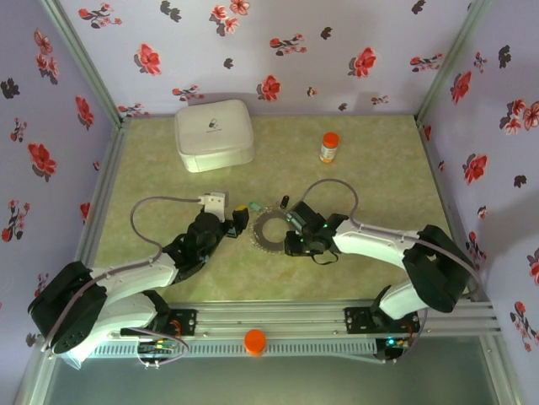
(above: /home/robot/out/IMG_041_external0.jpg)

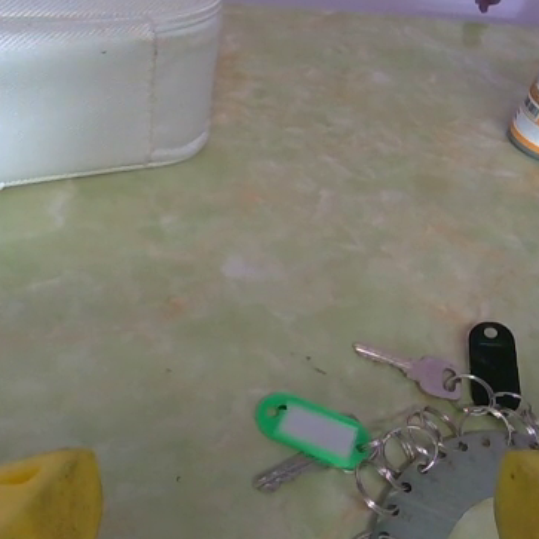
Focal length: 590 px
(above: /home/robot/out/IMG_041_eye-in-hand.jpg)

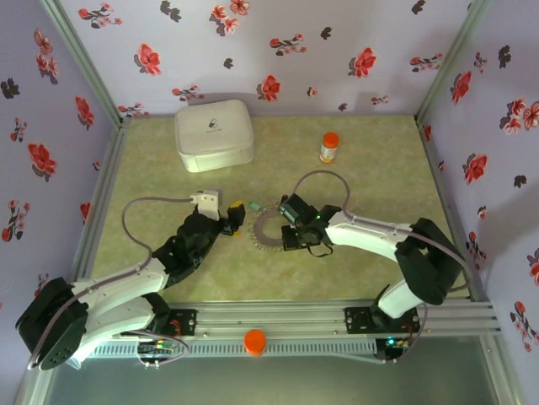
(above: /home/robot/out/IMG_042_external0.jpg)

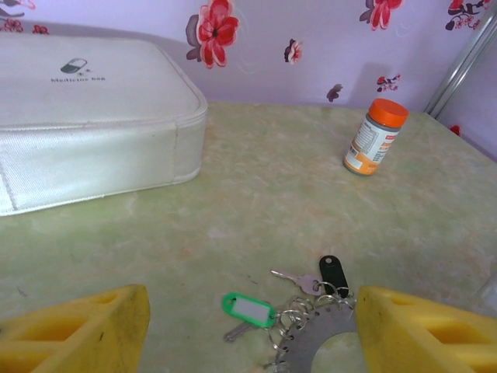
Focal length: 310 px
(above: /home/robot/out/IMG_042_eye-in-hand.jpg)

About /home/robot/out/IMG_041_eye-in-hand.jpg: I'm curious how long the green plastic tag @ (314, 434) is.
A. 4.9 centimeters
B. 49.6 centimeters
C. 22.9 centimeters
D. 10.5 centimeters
A. 4.9 centimeters
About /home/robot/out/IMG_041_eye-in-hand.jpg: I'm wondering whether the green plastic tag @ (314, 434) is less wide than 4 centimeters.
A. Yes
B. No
A. Yes
